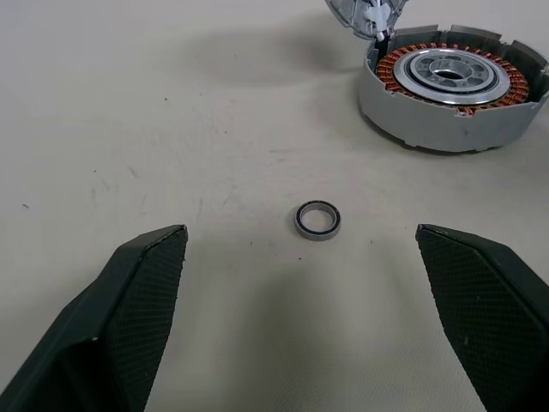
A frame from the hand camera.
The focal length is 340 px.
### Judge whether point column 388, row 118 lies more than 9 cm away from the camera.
yes

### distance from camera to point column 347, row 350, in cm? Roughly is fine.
11 cm

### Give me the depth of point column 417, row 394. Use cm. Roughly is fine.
10 cm

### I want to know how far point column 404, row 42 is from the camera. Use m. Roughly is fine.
0.21 m

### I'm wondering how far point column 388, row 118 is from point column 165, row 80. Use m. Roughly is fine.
0.15 m

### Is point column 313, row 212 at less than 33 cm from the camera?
yes

